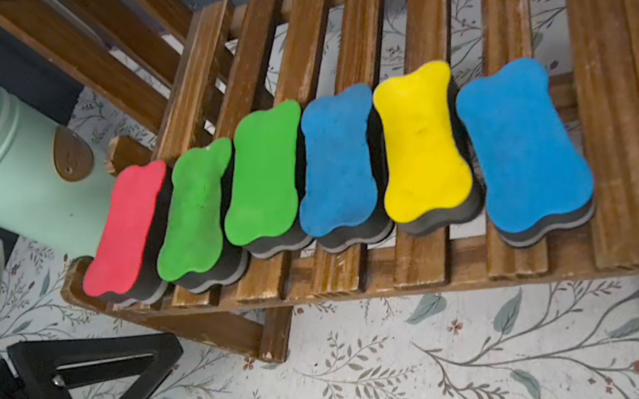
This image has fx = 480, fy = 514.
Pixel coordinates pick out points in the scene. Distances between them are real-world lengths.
Between the spot at column 407, row 272 and the spot at column 395, row 344, the distance is 6.8 inches.
The spot at column 60, row 356 appears at a camera distance of 10.9 inches.
The photo places the spot at column 407, row 272 at a depth of 7.6 inches.
Between the spot at column 282, row 183 and the spot at column 592, row 236, the one closer to the camera is the spot at column 592, row 236.
